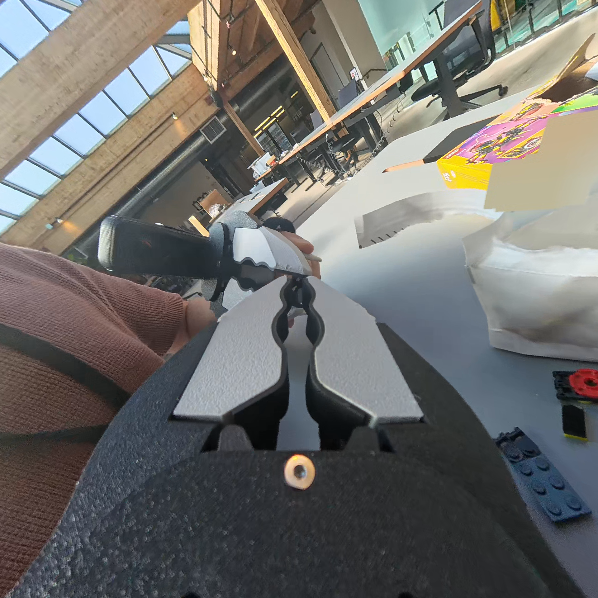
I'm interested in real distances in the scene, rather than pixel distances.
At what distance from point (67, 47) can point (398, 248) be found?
494.4 cm

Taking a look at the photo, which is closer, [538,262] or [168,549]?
[168,549]

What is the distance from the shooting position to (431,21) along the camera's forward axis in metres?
3.418

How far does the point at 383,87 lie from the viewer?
198.0 cm

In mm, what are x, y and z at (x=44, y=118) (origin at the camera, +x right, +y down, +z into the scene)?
(-3217, -2279, 3174)

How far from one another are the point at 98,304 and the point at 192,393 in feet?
0.979

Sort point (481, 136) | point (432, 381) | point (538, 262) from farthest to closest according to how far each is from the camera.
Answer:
point (481, 136) > point (538, 262) > point (432, 381)

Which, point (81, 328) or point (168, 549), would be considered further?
point (81, 328)

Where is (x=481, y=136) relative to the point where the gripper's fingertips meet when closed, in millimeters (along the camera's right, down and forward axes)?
(236, -200, 181)

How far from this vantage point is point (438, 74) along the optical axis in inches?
75.24

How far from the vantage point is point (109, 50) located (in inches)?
123.42

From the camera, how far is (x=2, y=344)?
7.32 inches

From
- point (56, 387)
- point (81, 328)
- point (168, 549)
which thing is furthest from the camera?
point (81, 328)

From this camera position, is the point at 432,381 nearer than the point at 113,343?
Yes

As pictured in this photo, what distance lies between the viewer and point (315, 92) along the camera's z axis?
154.91 inches

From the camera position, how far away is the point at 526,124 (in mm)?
276

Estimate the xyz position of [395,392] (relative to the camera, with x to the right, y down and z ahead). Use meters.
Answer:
(0.027, 0.026, 0.069)

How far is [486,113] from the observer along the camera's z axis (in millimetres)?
476

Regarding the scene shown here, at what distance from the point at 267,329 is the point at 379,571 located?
65 millimetres

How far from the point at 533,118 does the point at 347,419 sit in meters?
0.398

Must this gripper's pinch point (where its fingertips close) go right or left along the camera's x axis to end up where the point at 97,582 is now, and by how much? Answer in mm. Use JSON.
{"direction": "left", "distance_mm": 29}

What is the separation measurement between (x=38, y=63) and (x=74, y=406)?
499.2 cm

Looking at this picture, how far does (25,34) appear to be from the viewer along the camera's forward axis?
3.429 m

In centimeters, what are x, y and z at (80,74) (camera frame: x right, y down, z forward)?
(-272.8, -280.6, 313.3)

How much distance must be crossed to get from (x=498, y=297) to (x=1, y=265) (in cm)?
40.9

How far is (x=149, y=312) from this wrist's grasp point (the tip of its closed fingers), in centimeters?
31.1

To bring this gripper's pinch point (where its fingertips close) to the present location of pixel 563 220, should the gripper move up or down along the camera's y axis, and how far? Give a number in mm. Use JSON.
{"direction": "up", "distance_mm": 32}
